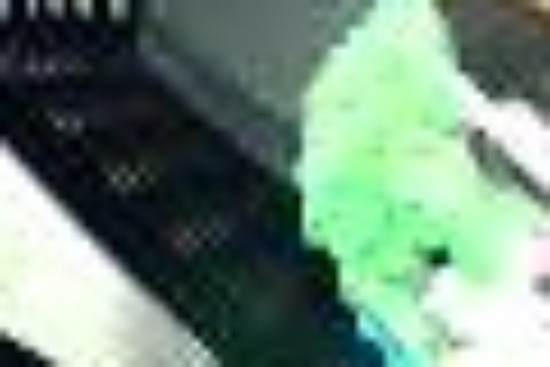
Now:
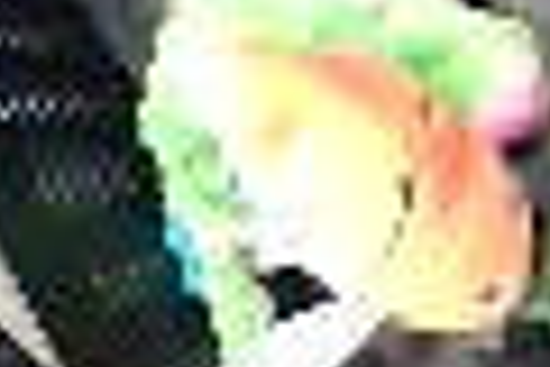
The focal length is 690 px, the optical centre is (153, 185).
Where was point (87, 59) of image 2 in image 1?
[230, 169]
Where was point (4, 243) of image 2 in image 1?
out of view
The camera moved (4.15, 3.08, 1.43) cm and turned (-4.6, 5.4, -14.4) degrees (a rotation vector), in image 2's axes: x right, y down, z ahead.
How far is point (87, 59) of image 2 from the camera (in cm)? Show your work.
Same point in image 1: (230, 169)
Lens distortion: small
Without the rotation = (230, 169) rotated by (4.6, -5.4, 14.4) degrees = (174, 126)
Parallax in x = 174 - 87 = 87 px
Pixels from centre = 174 - 153 = 21 px
Depth = (focal length * move right - pixels from centre * move ahead) / parallax = (690 * 4.15 - 21 * 1.43) / 87 = (2863.5 - 30.03) / 87 = 2833.47 / 87 = 32.6 cm
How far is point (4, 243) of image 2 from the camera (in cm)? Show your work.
Same point in image 1: out of view, so can't triangulate
Depth by eye ≈ 21.8 cm
